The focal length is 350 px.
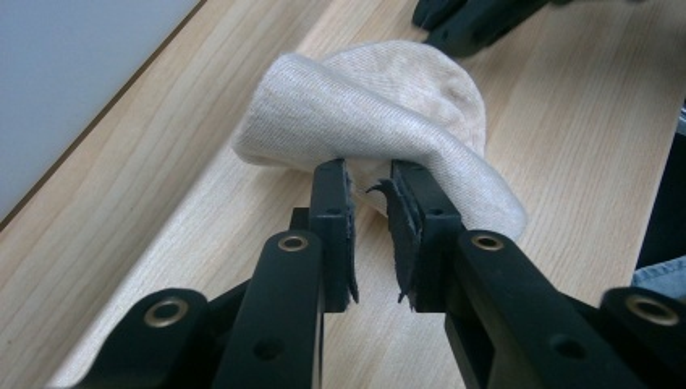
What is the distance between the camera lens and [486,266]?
2.55 inches

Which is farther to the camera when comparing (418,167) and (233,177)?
(233,177)

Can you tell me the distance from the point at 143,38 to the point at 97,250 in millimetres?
79

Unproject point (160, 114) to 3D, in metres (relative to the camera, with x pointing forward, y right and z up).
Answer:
(0.138, -0.072, 0.032)

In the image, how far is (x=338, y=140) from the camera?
0.089 meters

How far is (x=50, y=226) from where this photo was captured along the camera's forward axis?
0.123 meters

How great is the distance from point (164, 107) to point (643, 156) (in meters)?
0.217

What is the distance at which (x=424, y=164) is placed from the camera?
90mm

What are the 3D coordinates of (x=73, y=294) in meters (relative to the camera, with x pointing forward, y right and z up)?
(0.119, -0.092, -0.034)

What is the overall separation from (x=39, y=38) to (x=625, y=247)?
22.8cm

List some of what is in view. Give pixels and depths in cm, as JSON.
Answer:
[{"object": "cloth", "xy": [381, 114], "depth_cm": 8.6}]

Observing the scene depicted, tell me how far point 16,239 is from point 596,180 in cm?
23.3

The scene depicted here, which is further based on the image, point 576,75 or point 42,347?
point 576,75

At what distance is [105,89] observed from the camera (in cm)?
12.6

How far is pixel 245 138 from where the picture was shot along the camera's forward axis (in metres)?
0.095

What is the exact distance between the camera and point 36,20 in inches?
3.91

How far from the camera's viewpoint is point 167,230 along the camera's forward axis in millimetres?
128

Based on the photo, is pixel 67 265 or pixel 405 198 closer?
pixel 405 198
